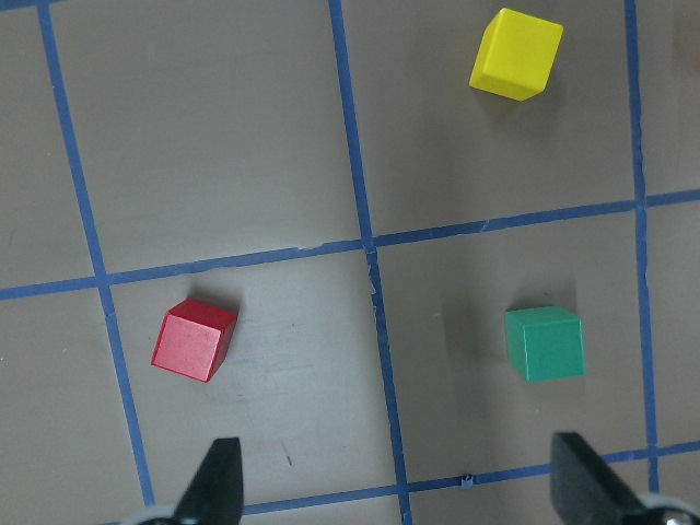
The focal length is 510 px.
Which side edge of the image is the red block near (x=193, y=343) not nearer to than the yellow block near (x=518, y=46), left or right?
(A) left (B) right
(B) right
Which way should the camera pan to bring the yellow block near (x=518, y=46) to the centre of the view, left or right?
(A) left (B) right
(B) right
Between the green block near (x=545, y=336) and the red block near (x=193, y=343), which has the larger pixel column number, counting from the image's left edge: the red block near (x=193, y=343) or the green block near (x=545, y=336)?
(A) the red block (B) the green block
(B) the green block
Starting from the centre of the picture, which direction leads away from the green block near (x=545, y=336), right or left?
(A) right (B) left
(B) left
